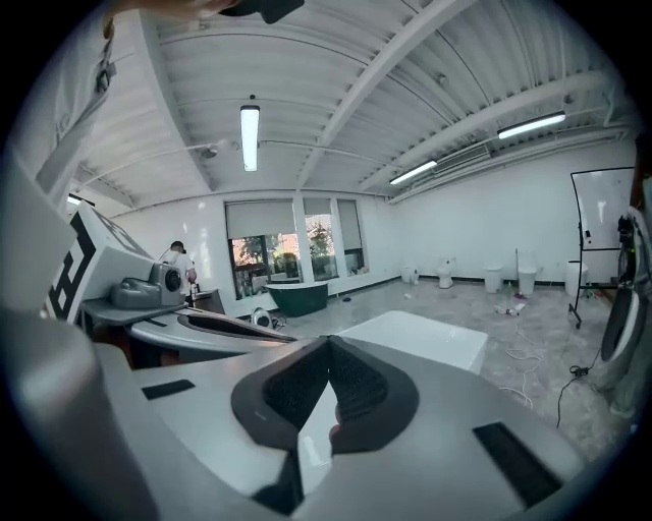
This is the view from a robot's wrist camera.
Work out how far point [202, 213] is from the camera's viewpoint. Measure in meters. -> 2.50
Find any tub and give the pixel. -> [418, 335]
